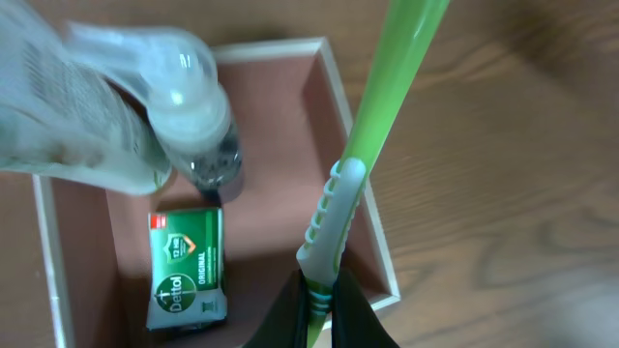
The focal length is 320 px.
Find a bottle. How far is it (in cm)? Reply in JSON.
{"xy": [156, 59], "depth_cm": 12.4}
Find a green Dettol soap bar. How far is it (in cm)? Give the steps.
Location: (188, 298)
Edge pixels: (181, 211), (187, 325)
Size in pixels = √((187 − 181)² + (325 − 211)²) = 114 px
Real size ≈ 8.3 cm
Depth = focal length × real size / size in pixels = 320 × 8.3 / 114 = 23.3 cm
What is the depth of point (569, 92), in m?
0.40
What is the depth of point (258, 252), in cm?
27.6
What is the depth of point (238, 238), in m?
0.28
